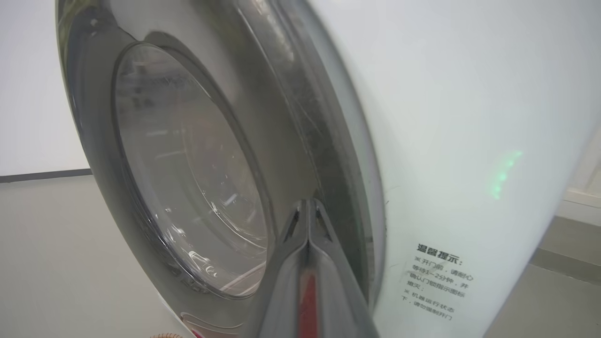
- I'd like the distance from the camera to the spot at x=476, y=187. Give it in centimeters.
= 8.5
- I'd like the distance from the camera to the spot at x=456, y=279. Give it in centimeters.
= 10.0
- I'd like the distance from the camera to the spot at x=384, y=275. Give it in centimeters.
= 11.9
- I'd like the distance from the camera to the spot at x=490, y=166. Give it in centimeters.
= 8.1
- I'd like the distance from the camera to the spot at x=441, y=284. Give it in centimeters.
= 10.5
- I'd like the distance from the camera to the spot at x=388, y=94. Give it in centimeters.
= 9.8
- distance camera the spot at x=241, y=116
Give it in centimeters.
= 11.5
